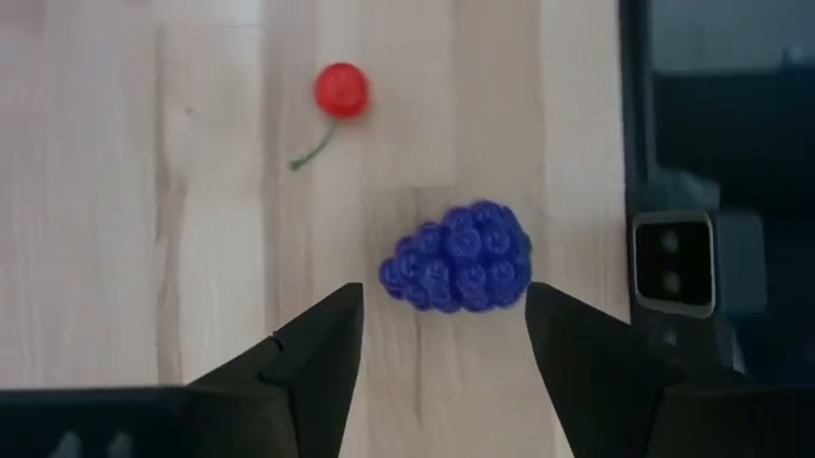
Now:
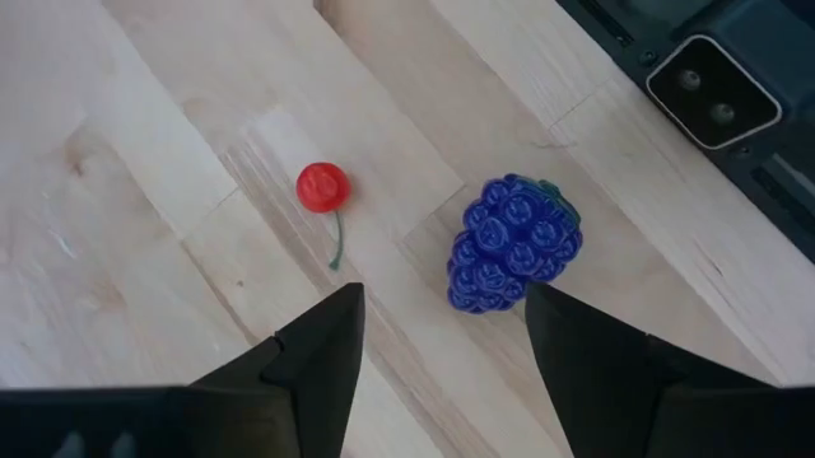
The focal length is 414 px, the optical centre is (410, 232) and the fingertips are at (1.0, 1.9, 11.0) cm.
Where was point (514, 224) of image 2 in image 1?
[487, 248]
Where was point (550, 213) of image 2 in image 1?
[520, 259]
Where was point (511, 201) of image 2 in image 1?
[498, 229]
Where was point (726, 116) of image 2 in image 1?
[672, 285]
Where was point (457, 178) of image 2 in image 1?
[452, 177]
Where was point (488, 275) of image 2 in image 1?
[434, 272]
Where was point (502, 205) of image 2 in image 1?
[489, 227]
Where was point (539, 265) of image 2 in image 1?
[478, 294]
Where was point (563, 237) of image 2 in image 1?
[513, 286]
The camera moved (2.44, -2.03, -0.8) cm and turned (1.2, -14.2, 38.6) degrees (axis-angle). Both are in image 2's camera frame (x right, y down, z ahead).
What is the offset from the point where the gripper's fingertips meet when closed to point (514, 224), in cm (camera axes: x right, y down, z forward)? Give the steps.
Same point in image 1: (487, 248)
Lens distortion: small
With the camera's turn undone = (487, 248) rotated by (-1.2, 14.2, -38.6) degrees = (588, 167)
Parallax in x = 588 - 514 = 74 px
Pixels from centre = 588 - 410 = 178 px
Depth = (focal length · move right - pixels from centre · move ahead) / parallax = (414 · 2.44 - 178 · (-0.8)) / 74 = (1010.16 - (-142.4)) / 74 = 1152.56 / 74 = 15.6 cm
Right of the camera = (x - centre x) · depth / focal length = (514 - 410) · 15.6 / 414 = 3.9 cm
Down from the camera = (y - centre y) · depth / focal length = (224 - 232) · 15.6 / 414 = -0.3 cm
Offset = (right, down, depth) - fingertips = (3.9, -0.3, 15.6) - (1.0, 1.9, 11.0) = (2.9, -2.2, 4.6) cm
Between the fingers? no
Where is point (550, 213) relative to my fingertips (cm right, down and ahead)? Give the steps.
Same point in image 1: (520, 259)
Lens distortion: small
With the camera's turn undone = (520, 259) rotated by (-1.2, 14.2, -38.6) degrees = (627, 152)
Parallax in x = 627 - 550 = 77 px
Pixels from centre = 627 - 410 = 217 px
Depth = (focal length · move right - pixels from centre · move ahead) / parallax = (414 · 2.44 - 217 · (-0.8)) / 77 = (1010.16 - (-173.6)) / 77 = 1183.76 / 77 = 15.4 cm
Right of the camera = (x - centre x) · depth / focal length = (550 - 410) · 15.4 / 414 = 5.2 cm
Down from the camera = (y - centre y) · depth / focal length = (213 - 232) · 15.4 / 414 = -0.7 cm
Offset = (right, down, depth) - fingertips = (5.2, -0.7, 15.4) - (1.0, 1.9, 11.0) = (4.2, -2.6, 4.4) cm
Between the fingers? no
